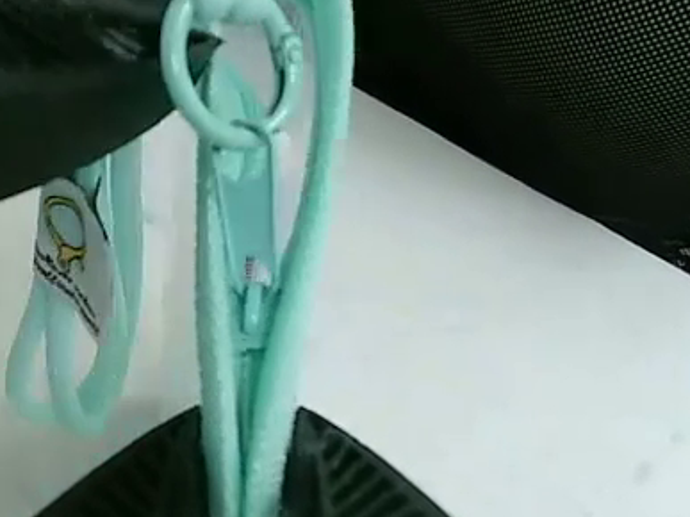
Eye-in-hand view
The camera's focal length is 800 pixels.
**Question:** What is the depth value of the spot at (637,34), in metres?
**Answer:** 0.518

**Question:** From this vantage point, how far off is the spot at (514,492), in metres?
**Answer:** 0.349

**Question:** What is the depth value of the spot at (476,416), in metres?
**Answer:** 0.372

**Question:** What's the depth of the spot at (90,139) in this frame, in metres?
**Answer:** 0.104

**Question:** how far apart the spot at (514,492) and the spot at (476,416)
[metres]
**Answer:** 0.039

